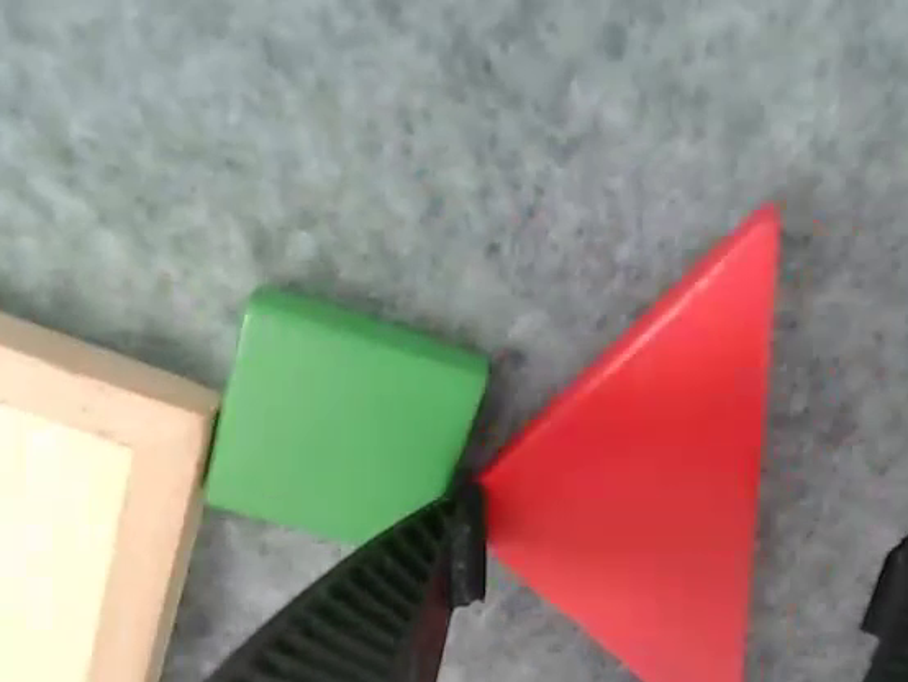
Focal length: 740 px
Question: Is it true that the red triangle is anywhere but the left half of the image?
Answer: yes

Question: Sliding the red triangle toward the green square? Push it left or right, as the camera sees it?
Answer: left

